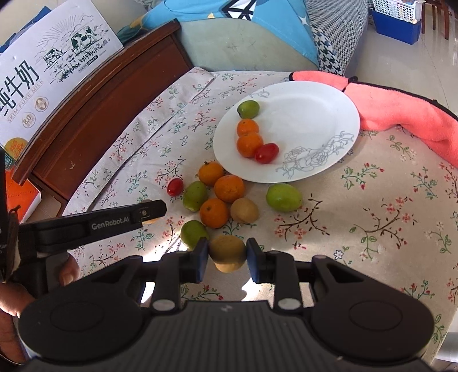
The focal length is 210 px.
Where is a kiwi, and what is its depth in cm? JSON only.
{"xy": [245, 211], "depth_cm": 21.0}
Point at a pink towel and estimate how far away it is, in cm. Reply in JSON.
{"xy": [401, 114], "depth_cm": 18.0}
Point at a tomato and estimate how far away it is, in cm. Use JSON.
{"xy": [175, 187], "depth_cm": 28.0}
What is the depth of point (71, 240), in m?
0.099
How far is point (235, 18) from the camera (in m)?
0.320
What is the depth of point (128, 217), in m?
0.135
